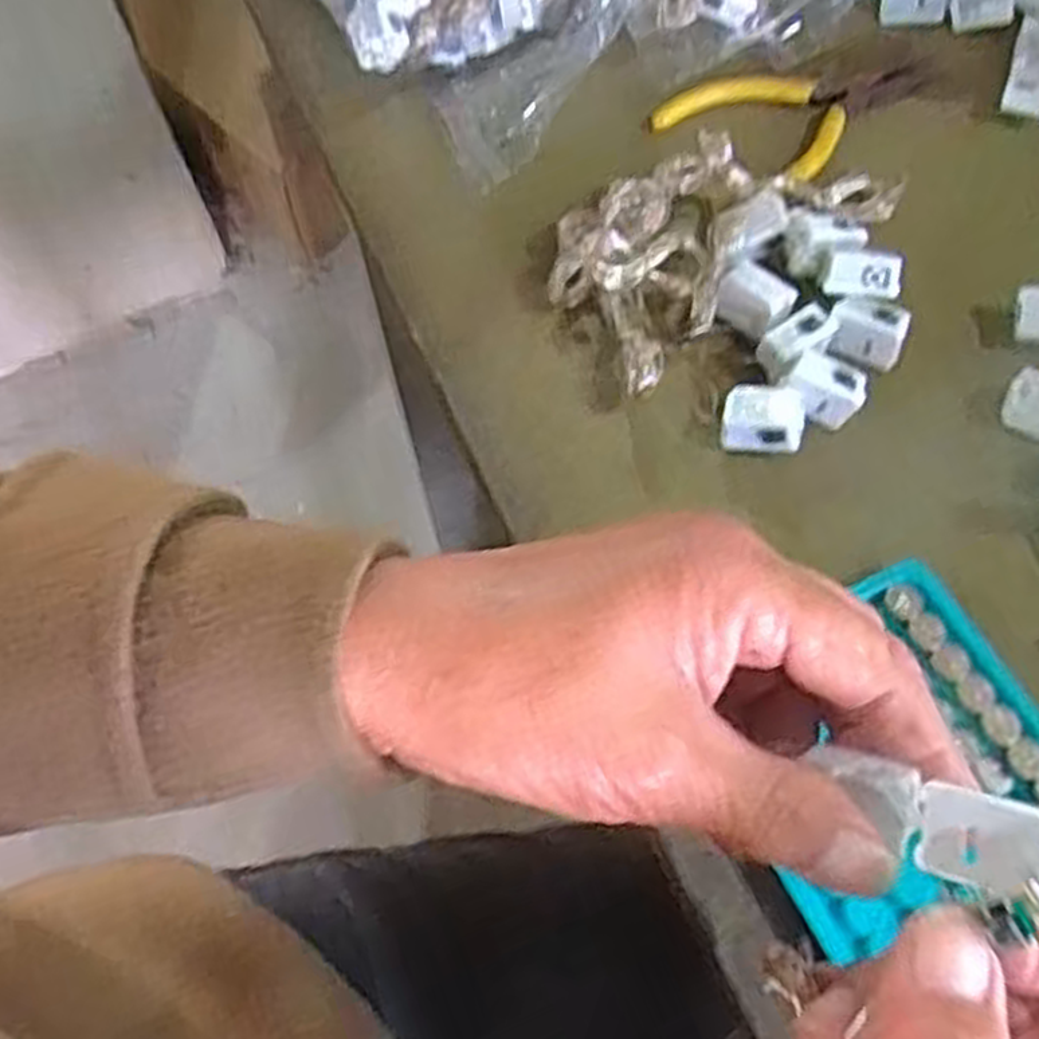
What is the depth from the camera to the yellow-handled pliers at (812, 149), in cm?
44.3
